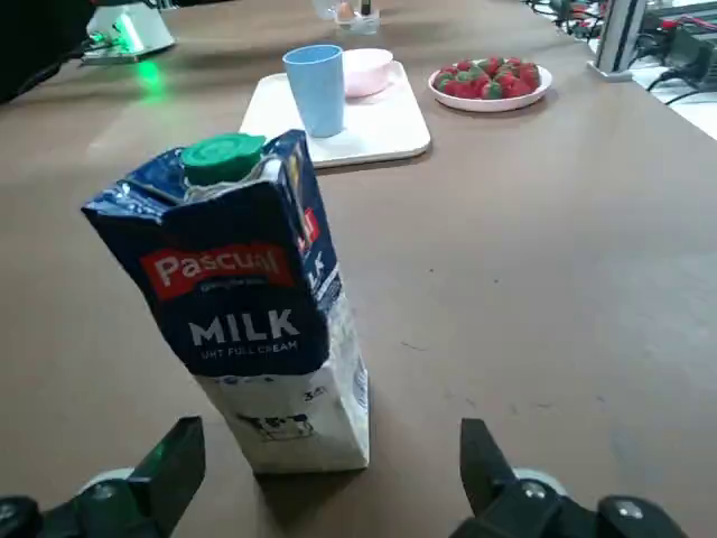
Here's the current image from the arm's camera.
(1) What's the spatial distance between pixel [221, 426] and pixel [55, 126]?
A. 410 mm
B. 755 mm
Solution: B. 755 mm
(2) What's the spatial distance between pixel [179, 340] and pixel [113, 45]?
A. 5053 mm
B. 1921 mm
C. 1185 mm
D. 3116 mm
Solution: C. 1185 mm
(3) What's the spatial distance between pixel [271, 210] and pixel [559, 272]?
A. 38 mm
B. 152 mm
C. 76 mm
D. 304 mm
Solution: D. 304 mm
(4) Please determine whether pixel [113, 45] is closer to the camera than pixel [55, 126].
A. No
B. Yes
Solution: A. No
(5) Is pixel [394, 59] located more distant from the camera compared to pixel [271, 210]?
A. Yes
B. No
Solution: A. Yes
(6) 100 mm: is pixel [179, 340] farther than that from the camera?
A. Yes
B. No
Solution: A. Yes
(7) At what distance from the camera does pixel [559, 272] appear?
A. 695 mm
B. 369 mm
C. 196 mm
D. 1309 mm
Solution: B. 369 mm
